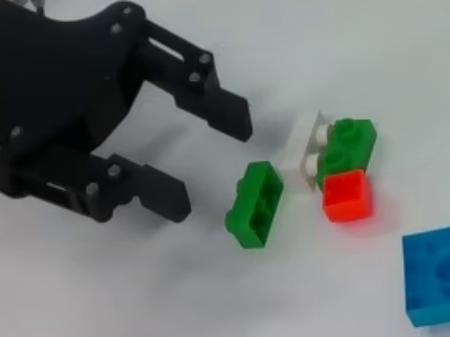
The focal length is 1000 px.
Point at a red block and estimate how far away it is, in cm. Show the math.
Location: (347, 195)
Opposite edges: (342, 172), (350, 220)
Size in the image = √((350 - 342)² + (220 - 172)²) = 49 px
Physical size ≈ 1.8 cm
Distance = focal length × physical size / size in the image = 1000 × 1.8 / 49 = 36.7 cm
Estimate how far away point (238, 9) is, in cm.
52.1
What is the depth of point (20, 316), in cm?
41.2
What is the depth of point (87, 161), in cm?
35.3
